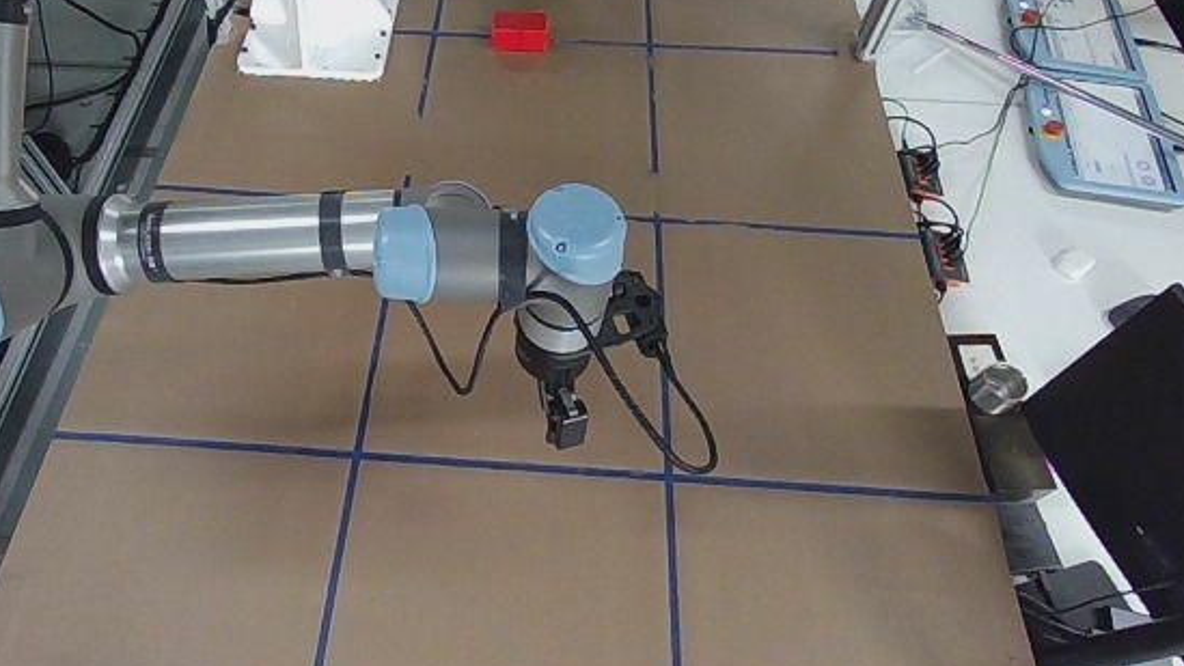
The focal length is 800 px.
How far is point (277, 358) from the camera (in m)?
1.101
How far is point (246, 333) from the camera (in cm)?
112.3
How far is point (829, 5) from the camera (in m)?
1.531
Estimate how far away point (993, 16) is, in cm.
167.2
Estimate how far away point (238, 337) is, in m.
1.121
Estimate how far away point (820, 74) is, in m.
1.422
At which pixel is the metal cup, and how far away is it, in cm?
(997, 386), 108.9 cm
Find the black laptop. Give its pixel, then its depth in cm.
(1122, 427), 85.6 cm
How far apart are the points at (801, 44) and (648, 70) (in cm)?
29.6
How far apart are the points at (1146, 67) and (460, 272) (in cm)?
162.8
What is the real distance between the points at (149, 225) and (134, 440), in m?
0.449
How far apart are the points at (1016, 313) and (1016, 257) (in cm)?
11.6
